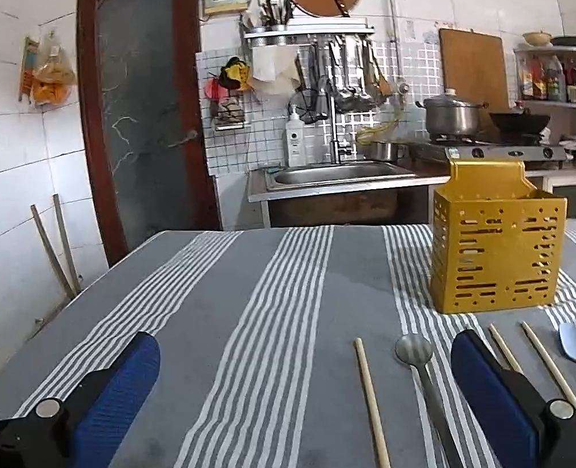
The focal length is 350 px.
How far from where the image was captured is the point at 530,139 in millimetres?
1304

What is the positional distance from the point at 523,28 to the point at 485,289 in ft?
7.000

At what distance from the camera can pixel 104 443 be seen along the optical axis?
69 mm

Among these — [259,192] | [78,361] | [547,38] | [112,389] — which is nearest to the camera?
[112,389]

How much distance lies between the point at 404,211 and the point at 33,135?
1759 millimetres

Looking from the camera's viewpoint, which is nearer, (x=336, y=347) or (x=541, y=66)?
(x=336, y=347)

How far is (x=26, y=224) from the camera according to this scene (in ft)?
4.270

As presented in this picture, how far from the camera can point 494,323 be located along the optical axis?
0.322 metres

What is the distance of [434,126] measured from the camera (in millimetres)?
1332

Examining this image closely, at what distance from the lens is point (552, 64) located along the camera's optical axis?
4.641 ft

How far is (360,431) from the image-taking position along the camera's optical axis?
0.736ft

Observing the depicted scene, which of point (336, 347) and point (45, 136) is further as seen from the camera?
point (45, 136)

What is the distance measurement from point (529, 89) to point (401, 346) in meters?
2.016

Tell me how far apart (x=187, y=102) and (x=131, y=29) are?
0.505 metres

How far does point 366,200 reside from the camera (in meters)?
1.204

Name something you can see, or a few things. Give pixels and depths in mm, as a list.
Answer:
- dark metal spoon (432, 399): 243 mm

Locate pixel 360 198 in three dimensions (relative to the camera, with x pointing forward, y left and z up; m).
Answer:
(1.198, -0.249, 0.125)

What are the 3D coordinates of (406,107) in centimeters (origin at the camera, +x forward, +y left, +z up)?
(158.4, -57.2, 62.0)
